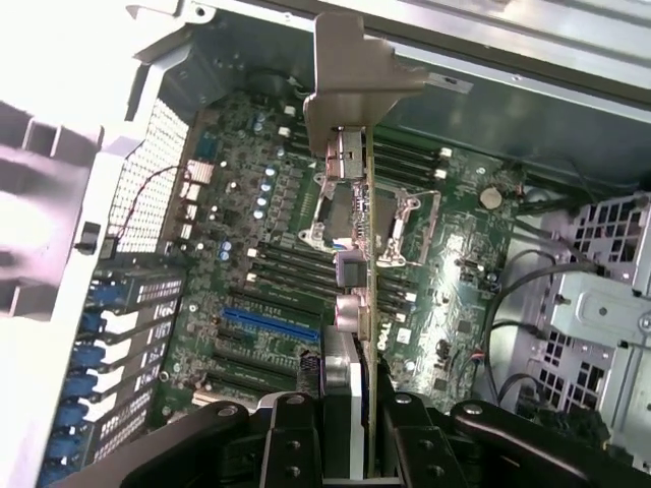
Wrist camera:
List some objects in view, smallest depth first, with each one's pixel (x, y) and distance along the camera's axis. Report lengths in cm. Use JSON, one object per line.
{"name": "metal drive bracket", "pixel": [359, 79], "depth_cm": 10.2}
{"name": "metal drive bracket", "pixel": [588, 307], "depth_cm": 29.4}
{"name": "black cable", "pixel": [300, 87], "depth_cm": 34.5}
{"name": "black cable", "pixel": [512, 380], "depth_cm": 35.7}
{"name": "black cable", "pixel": [489, 316], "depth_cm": 36.9}
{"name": "black cable", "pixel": [533, 329], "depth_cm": 38.4}
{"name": "black cable", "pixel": [570, 203], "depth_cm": 38.5}

